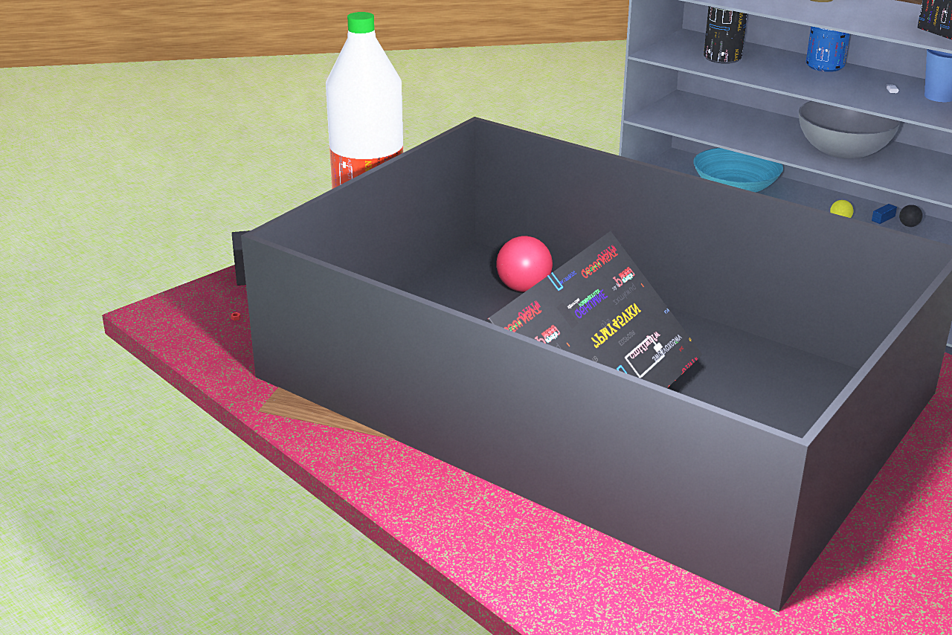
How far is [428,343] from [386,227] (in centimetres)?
31.6

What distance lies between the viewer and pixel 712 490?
1.01 meters

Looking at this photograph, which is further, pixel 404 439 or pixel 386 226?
pixel 386 226

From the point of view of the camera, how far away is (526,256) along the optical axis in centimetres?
143.9

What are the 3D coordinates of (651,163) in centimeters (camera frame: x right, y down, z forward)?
(37.5, -33.0, 264.5)

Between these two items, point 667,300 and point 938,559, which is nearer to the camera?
point 938,559

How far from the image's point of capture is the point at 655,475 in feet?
3.42

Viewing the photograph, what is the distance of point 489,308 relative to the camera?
1.45 meters

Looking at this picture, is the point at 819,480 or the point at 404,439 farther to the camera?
the point at 404,439

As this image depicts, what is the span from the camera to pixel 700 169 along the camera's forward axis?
100.46 inches

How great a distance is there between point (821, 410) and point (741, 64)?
127.2cm

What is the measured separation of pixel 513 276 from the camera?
4.745 ft

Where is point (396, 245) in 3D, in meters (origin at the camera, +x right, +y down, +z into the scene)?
(-0.094, -0.085, 1.451)

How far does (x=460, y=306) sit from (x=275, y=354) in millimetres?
256

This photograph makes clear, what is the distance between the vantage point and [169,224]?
2995mm

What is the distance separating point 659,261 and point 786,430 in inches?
11.09

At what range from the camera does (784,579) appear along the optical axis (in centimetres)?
100.6
